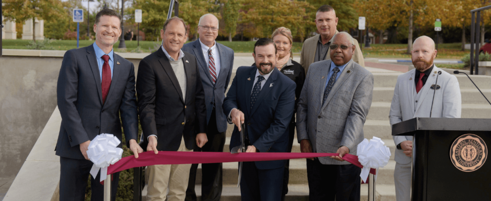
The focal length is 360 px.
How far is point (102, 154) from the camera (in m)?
2.65
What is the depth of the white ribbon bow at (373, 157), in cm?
272.7
